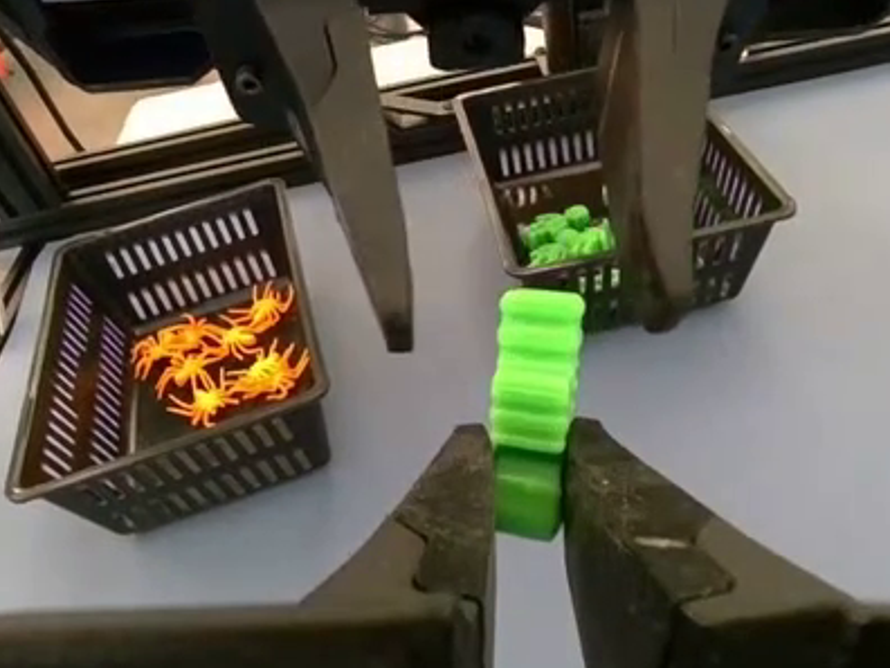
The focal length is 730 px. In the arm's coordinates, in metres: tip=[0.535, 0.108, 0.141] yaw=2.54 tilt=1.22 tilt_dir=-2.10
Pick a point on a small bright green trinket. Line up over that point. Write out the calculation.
Small bright green trinket: pixel (536, 372)
Where the gripper would land: (525, 467)
Gap right in the image: about 0.004 m
Gap up in the image: about 0.001 m
Image right, in the arm's axes = (cos(yaw), sin(yaw)) = (cos(2.54), sin(2.54)) = (-0.824, 0.566)
Image up, in the arm's axes = (-sin(yaw), cos(yaw)) = (-0.566, -0.824)
Move = gap right * image right + gap up * image up = 0.004 * (-0.824, 0.566) + 0.001 * (-0.566, -0.824) = (-0.004, 0.001) m
Goal = tip + move = (0.535, 0.108) + (-0.004, 0.001) = (0.531, 0.109) m
Distance to move = sqrt((-0.004)^2 + 0.001^2) = 0.004 m
Lined up to begin with (within 0.02 m)? 0.004 < 0.02, so yes
